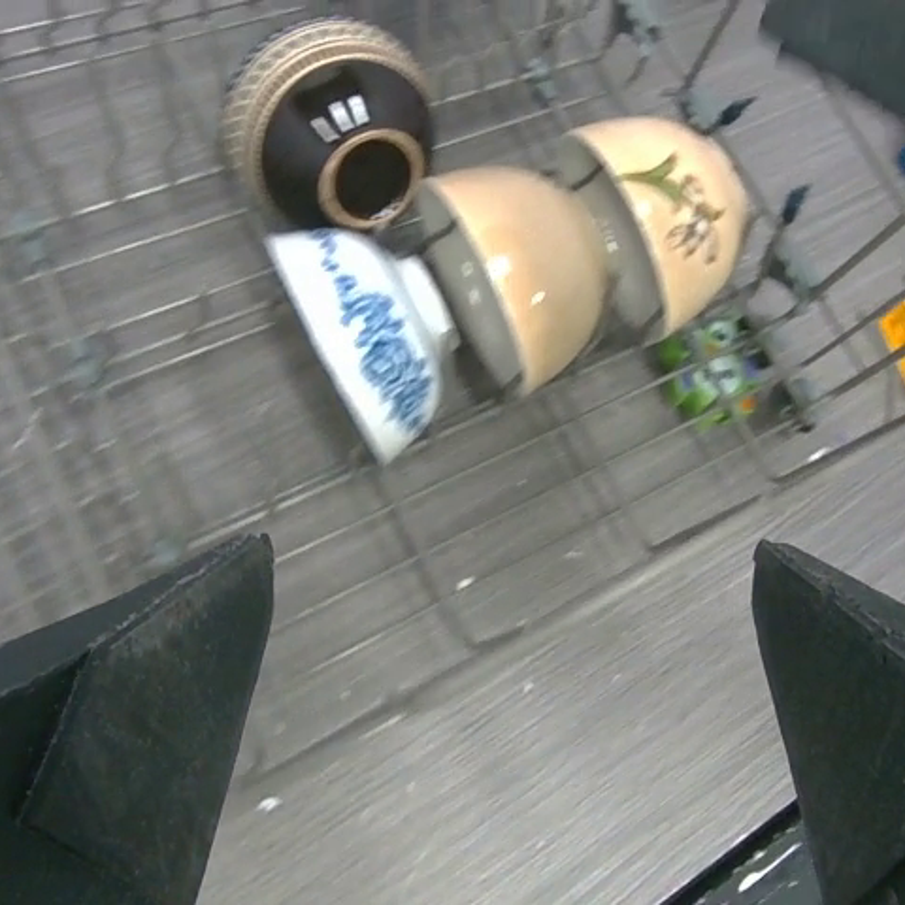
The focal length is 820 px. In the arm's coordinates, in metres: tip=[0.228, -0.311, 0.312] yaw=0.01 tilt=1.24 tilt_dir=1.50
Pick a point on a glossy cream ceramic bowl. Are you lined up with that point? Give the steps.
Glossy cream ceramic bowl: pixel (649, 174)
Going straight down, the gripper lands at: (389, 686)
Offset right in the picture ≈ 0.095 m
Offset up in the picture ≈ 0.215 m
Picture right, in the arm's axes = (cos(yaw), sin(yaw)) = (cos(0.01), sin(0.01)) = (1.000, 0.010)
Picture up, in the arm's axes = (-sin(yaw), cos(yaw)) = (-0.010, 1.000)
Move = offset right · picture right + offset up · picture up = 0.095 · (1.000, 0.010) + 0.215 · (-0.010, 1.000) = (0.093, 0.216) m
New position = tip + move = (0.228, -0.311) + (0.093, 0.216) = (0.321, -0.095) m
Distance to move = √(0.093² + 0.216²) = 0.235 m
Lined up (within 0.02 m)? 0.235 ≥ 0.02, so no
